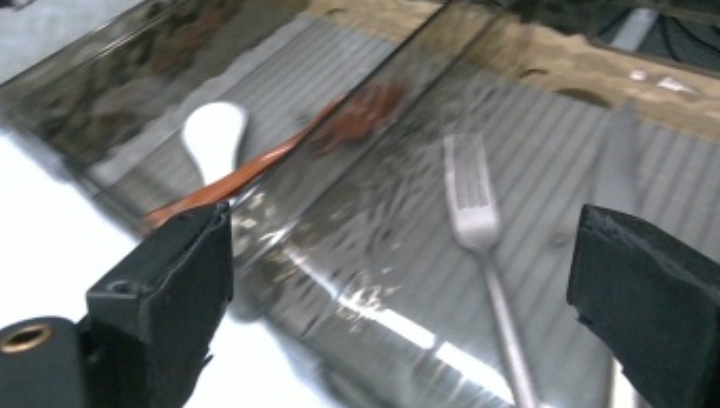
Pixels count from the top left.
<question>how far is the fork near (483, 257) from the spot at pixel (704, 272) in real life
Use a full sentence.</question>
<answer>The segment joining the spot at pixel (704, 272) and the fork near (483, 257) has a length of 0.166 metres.</answer>
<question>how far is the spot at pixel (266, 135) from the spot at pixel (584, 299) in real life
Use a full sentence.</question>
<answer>The segment joining the spot at pixel (584, 299) and the spot at pixel (266, 135) has a length of 0.249 metres.</answer>
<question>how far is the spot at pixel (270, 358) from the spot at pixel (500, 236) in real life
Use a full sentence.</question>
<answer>The segment joining the spot at pixel (500, 236) and the spot at pixel (270, 358) has a length of 0.130 metres.</answer>
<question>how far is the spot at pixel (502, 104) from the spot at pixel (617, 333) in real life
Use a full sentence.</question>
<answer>The segment joining the spot at pixel (617, 333) and the spot at pixel (502, 104) has a length of 0.237 metres.</answer>
